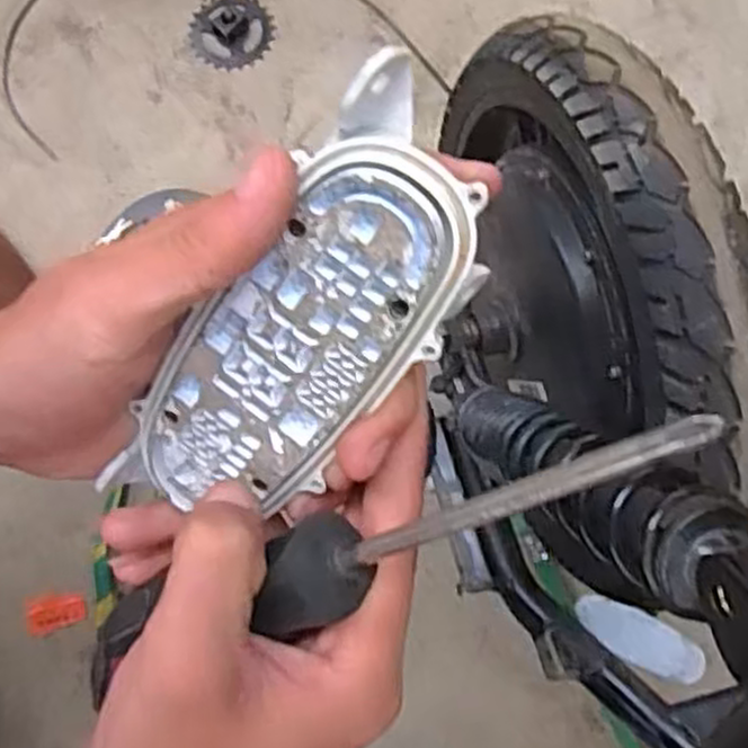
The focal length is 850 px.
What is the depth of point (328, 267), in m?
0.21
